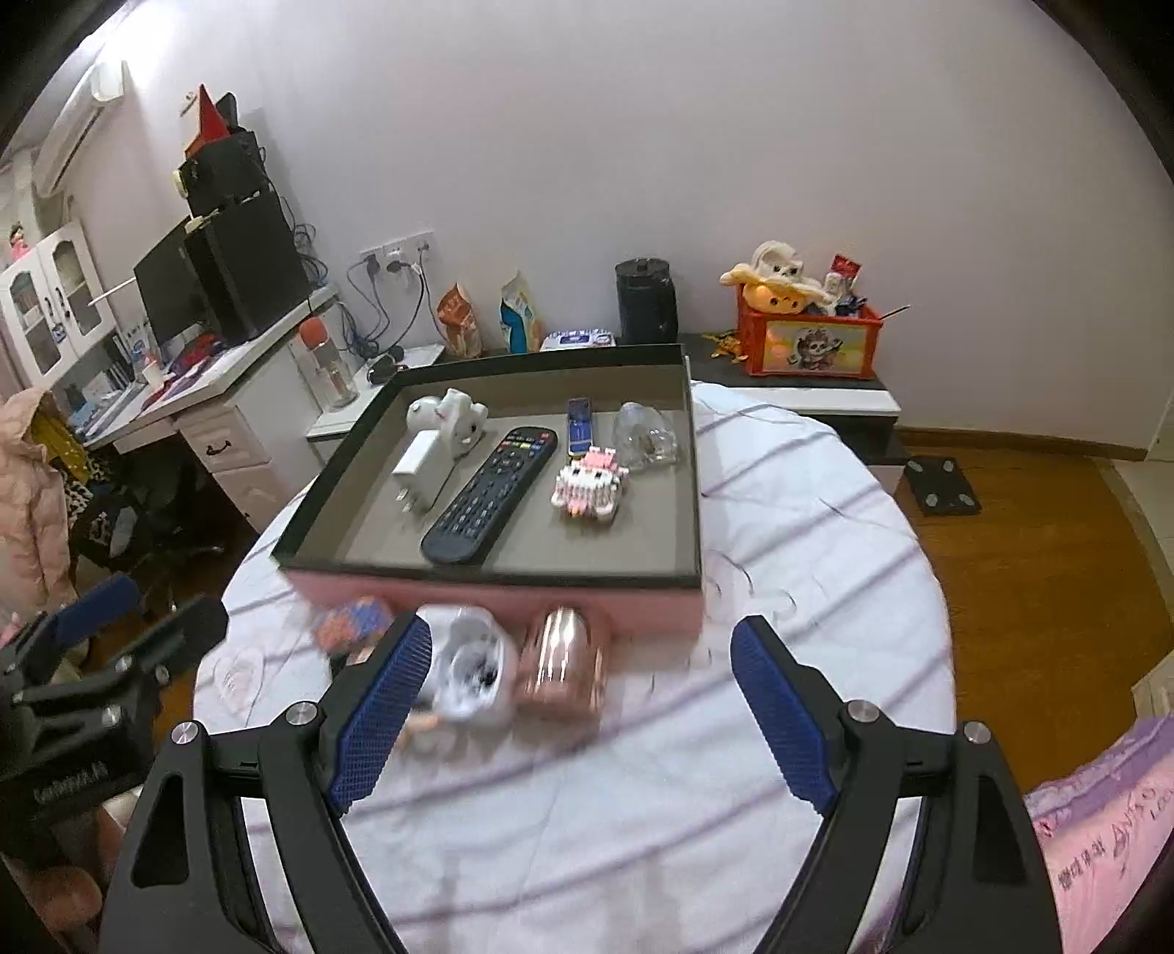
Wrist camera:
teleop here, will the copper cup seen at 564,657 fit between the pads at 7 cm open? Yes.
The white striped cloth seen at 658,829 — depth (cm)? 17.0
